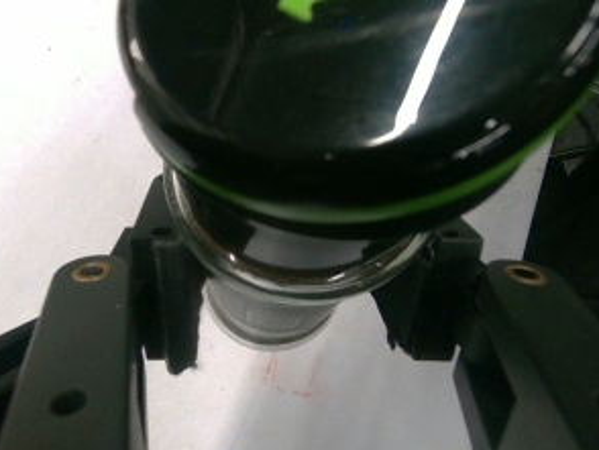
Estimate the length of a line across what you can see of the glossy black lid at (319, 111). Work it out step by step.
True size ~ 5.4 cm
Endpoints: (139, 111), (567, 111)
Size in the image = 567 - 139 = 428 px
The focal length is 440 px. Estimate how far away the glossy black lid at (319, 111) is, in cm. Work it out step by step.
Depth = focal length * true size / size in the image = 440 * 5.4 / 428 = 5.6 cm
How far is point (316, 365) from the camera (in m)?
0.224
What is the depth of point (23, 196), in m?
0.241
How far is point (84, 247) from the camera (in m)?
0.234
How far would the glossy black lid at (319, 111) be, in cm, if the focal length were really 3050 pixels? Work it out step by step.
Depth = focal length * true size / size in the image = 3050 * 5.4 / 428 = 38.5 cm
